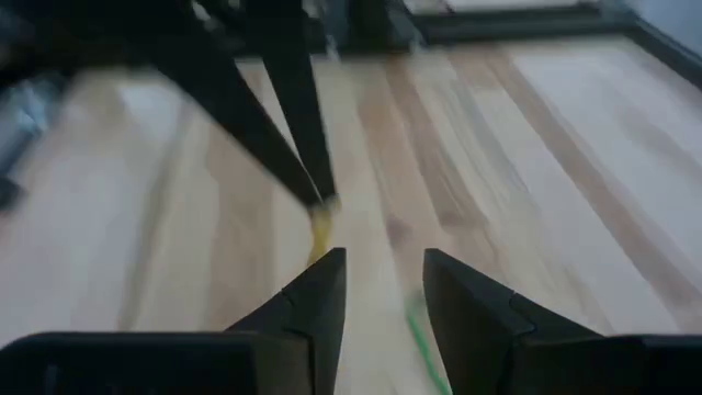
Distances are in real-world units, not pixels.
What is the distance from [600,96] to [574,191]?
174mm

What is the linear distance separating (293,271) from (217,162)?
138 millimetres

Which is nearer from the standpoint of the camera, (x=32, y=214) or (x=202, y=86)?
(x=202, y=86)

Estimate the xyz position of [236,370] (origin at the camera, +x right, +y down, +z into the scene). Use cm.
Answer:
(-1.2, 1.7, 3.6)

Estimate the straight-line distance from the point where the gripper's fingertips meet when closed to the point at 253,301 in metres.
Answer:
0.16

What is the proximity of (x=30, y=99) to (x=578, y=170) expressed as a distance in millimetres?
545

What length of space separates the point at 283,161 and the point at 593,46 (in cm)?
56.0

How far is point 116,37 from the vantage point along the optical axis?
81 millimetres

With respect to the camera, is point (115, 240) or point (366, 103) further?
point (366, 103)

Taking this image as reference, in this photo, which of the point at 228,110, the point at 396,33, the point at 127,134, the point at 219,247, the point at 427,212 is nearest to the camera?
the point at 228,110

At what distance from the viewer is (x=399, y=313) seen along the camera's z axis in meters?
0.23

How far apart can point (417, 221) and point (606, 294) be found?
0.457 feet

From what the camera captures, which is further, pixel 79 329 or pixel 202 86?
pixel 79 329

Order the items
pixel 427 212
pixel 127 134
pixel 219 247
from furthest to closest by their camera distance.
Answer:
pixel 127 134 > pixel 427 212 > pixel 219 247

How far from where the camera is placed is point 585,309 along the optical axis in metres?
0.24

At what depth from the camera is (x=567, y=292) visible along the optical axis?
0.807 ft

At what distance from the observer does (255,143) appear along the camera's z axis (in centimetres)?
9.5

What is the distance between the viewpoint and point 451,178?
317 mm

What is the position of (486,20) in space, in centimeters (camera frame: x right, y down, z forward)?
(18.6, -25.0, 49.4)

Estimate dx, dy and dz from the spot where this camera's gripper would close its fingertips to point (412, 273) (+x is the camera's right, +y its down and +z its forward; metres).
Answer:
(0.032, 0.034, 0.145)

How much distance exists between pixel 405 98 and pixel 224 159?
0.20 m

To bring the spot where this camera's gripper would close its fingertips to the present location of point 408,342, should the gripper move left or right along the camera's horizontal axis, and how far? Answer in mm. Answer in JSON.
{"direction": "right", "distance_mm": 24}

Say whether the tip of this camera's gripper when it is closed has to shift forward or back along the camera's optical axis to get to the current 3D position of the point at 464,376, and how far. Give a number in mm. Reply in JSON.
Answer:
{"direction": "back", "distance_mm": 31}

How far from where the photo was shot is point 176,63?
0.09 metres

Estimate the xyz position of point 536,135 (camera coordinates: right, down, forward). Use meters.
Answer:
(0.186, -0.065, 0.358)

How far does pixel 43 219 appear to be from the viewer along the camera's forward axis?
11.10 inches

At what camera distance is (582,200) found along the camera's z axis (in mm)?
301
